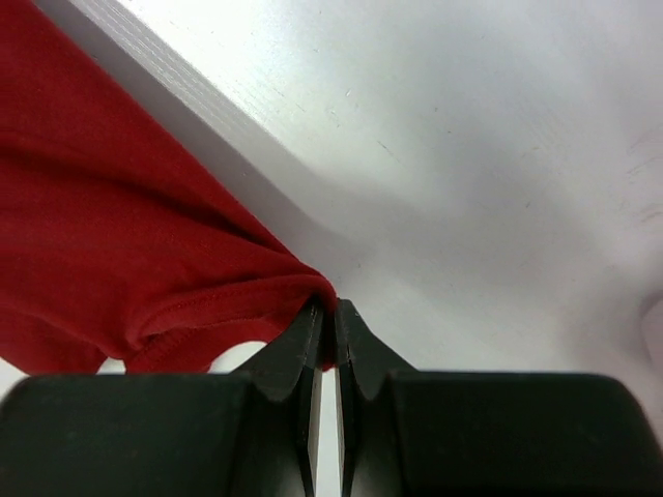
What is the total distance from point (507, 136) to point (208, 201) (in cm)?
11.6

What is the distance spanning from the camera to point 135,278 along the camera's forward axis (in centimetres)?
16.5

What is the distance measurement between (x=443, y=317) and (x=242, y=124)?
133 mm

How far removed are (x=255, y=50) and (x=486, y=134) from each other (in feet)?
0.298

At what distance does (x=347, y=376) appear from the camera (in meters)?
0.075

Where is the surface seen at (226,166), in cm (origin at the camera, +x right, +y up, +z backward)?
(-4.1, 3.3, -16.6)

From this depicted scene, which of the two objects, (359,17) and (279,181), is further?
(279,181)

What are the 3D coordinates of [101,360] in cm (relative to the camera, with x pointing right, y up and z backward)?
(-10.7, -5.4, -19.1)

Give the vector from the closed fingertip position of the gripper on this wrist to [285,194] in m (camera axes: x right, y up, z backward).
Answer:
(-0.018, 0.043, -0.023)

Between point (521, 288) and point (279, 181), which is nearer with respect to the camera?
point (279, 181)

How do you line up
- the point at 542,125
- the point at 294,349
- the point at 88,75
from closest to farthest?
1. the point at 294,349
2. the point at 88,75
3. the point at 542,125

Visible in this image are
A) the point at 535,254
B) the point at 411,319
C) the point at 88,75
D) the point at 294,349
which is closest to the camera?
the point at 294,349

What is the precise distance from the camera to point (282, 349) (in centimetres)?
9.2

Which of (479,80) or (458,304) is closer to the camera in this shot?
(479,80)

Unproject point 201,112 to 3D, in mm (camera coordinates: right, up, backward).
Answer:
(-48, 51, -154)

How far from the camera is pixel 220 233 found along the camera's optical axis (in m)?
0.153

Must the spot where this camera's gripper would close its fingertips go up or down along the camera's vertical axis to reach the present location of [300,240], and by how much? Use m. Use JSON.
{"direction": "up", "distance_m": 0.024}

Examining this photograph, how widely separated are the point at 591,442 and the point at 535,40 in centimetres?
14.7

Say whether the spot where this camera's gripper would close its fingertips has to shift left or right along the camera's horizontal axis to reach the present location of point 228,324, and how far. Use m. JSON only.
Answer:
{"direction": "left", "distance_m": 0.044}

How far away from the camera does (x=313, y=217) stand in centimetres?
17.8

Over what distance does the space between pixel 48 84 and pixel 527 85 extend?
0.542 ft

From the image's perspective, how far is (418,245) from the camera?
184 millimetres

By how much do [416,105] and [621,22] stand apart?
0.230 feet

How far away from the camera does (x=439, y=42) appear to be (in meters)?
0.139

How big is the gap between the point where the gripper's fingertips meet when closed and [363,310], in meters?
0.060

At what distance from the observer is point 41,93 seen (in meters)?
0.135

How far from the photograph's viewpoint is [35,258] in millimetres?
162
